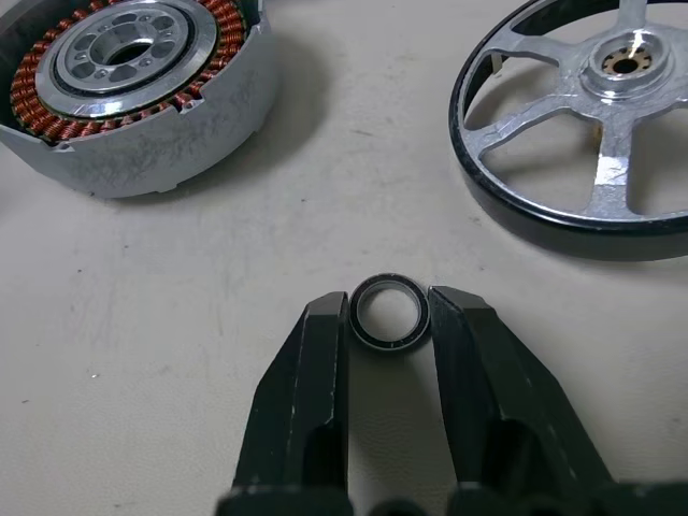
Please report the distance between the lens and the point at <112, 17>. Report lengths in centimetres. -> 14.2 centimetres from the camera.
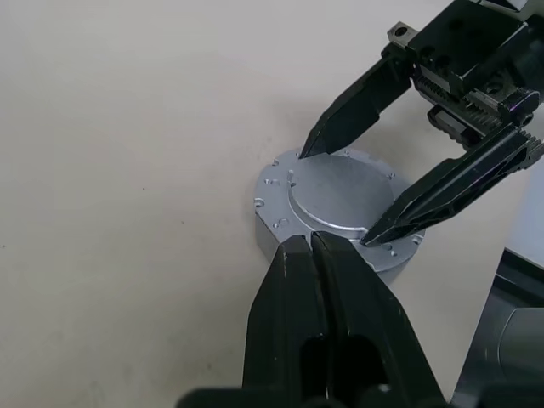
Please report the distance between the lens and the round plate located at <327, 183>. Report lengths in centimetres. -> 17.2 centimetres from the camera.
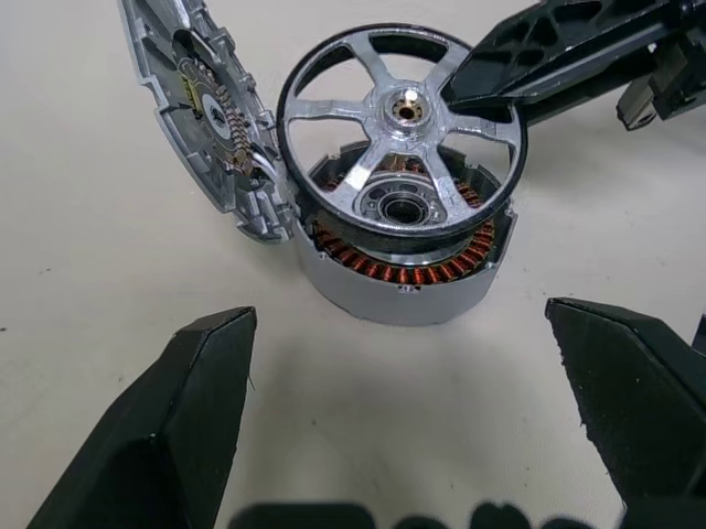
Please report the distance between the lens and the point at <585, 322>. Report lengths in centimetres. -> 9.0 centimetres from the camera.
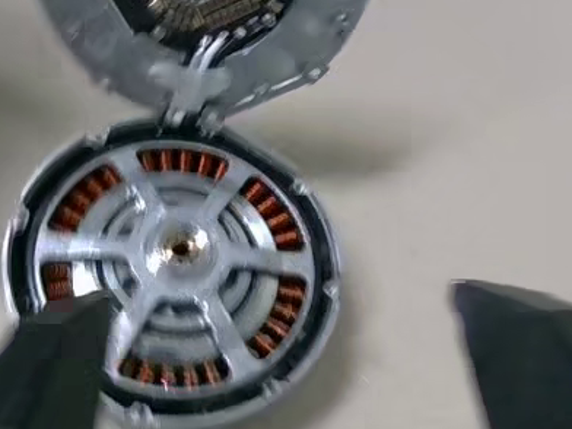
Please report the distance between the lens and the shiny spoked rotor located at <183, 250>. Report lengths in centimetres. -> 14.9 centimetres from the camera.
